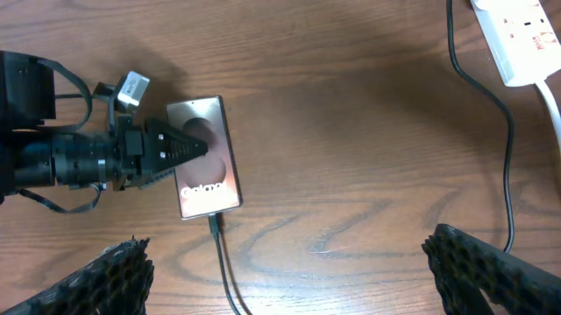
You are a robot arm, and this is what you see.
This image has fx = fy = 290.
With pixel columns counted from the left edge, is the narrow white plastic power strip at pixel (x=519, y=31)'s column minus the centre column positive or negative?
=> positive
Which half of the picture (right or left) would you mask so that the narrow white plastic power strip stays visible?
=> left
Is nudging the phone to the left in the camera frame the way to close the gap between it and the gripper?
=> no
